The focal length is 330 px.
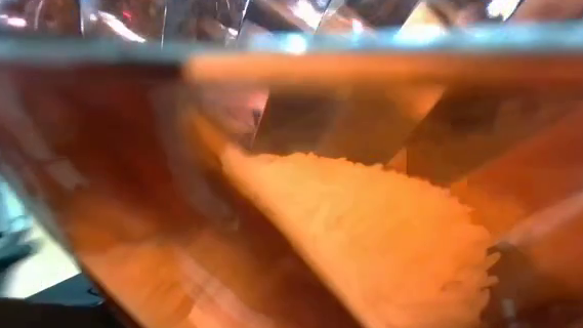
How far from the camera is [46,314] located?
4.4 cm

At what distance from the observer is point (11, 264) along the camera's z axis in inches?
15.27

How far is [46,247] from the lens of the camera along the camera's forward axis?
0.412 meters

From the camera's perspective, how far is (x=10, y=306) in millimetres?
38

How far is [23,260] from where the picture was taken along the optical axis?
392 mm

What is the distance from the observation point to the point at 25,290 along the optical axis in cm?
35.1
